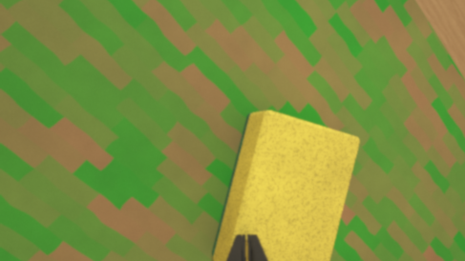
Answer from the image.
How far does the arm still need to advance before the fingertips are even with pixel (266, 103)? roughly 2.0 inches
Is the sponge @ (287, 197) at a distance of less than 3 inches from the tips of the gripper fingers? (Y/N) Y
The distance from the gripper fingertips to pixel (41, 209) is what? roughly 4.8 inches
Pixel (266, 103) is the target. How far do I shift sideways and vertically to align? right by 0.6 inches, up by 3.1 inches
